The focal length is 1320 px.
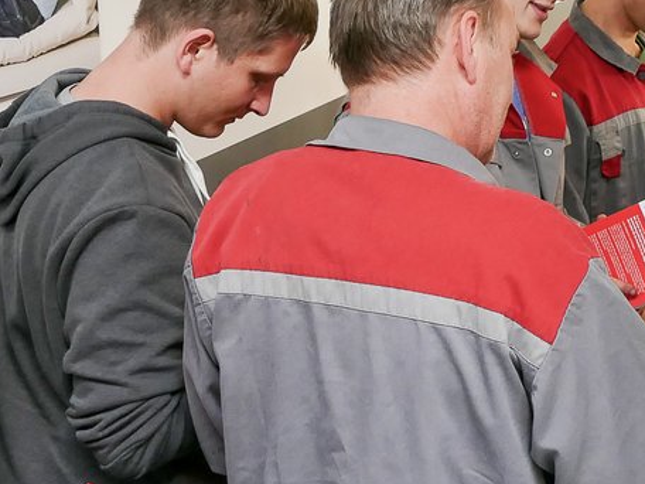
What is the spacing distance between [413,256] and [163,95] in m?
0.65

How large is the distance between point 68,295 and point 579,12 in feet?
5.35

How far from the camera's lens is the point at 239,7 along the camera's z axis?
6.67 feet

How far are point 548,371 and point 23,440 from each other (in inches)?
35.3

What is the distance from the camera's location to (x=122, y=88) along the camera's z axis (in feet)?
6.70

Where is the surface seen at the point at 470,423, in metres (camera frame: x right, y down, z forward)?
(0.18, 0.22, 1.59)

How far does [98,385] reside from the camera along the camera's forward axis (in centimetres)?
187

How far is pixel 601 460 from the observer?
5.14 ft

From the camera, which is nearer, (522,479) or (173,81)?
(522,479)

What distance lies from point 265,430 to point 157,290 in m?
0.29

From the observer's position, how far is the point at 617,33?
3.05m

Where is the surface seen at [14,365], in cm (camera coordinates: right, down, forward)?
(-46, 19, 204)

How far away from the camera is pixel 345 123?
1704mm

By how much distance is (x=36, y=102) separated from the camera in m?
2.06

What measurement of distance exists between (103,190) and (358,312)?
0.48 meters

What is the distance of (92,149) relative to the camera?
192 cm

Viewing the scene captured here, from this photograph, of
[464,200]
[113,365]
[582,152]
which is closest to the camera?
[464,200]

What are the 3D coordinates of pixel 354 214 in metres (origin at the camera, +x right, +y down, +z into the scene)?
(0.04, -0.03, 1.59)

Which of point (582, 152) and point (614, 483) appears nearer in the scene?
point (614, 483)

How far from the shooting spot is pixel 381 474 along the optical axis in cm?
163

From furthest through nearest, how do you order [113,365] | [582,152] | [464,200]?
[582,152], [113,365], [464,200]

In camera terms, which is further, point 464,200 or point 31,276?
point 31,276

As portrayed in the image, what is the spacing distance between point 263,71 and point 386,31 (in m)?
0.44
